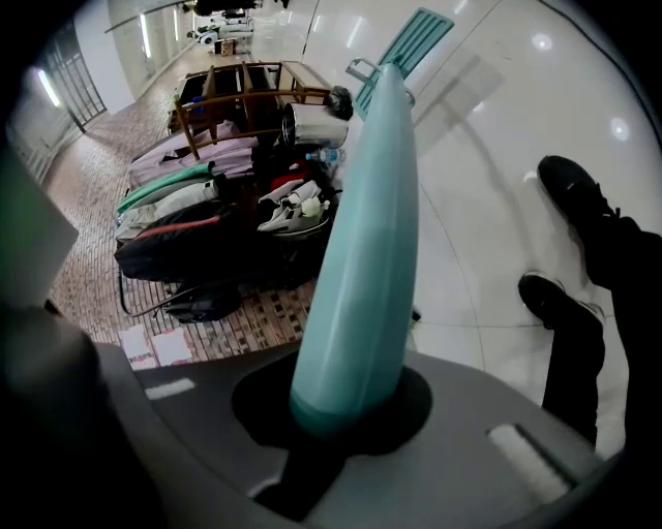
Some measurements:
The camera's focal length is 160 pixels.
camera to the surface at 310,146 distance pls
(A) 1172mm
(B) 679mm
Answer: (B)
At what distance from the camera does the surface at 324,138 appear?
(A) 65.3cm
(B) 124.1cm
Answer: (A)
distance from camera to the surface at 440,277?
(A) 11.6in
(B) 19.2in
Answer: (B)
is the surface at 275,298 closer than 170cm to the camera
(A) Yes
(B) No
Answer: (A)
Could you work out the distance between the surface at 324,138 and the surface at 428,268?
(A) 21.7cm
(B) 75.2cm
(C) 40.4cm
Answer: (B)
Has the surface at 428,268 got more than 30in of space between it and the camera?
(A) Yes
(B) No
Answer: (B)
